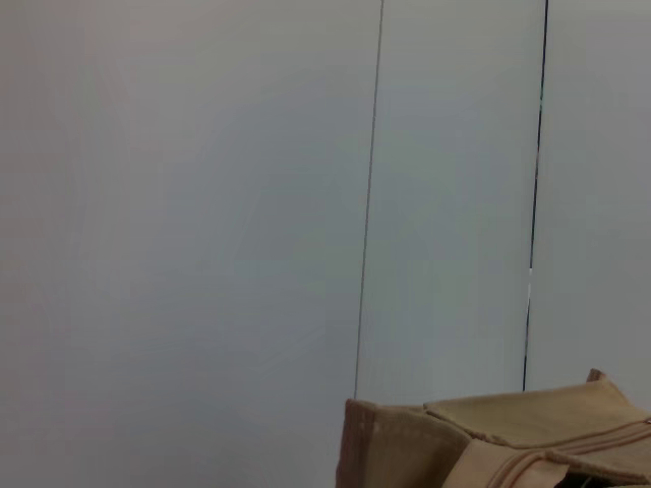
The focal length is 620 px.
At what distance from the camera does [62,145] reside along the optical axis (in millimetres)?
400

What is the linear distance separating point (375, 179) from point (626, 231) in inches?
16.56

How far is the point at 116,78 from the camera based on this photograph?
0.426m

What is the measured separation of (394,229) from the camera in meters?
0.681

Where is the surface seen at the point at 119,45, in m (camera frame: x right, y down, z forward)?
(-0.136, -0.138, 0.426)

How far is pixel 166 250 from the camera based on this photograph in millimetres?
461

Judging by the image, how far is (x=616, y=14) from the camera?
88.0 cm

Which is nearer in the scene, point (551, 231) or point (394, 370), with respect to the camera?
point (394, 370)

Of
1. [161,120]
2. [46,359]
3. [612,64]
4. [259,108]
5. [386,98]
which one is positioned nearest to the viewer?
[46,359]

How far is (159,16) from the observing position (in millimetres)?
449

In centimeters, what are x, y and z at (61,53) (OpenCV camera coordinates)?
(-16.3, -12.3, 39.6)

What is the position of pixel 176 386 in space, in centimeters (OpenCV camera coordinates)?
(-10.8, 10.7, 47.3)

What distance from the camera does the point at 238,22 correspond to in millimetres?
504

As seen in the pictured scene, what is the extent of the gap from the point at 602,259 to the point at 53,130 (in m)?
0.752

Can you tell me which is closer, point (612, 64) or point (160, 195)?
point (160, 195)

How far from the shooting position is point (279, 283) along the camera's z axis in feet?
1.805

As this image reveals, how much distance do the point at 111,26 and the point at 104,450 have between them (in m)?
0.289

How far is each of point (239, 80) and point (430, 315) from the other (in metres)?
0.378

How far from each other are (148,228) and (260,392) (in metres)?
0.182

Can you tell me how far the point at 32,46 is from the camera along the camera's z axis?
1.254 feet

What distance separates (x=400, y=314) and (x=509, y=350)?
293 mm

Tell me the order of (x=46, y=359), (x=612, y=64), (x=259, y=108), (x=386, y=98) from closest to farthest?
(x=46, y=359), (x=259, y=108), (x=386, y=98), (x=612, y=64)
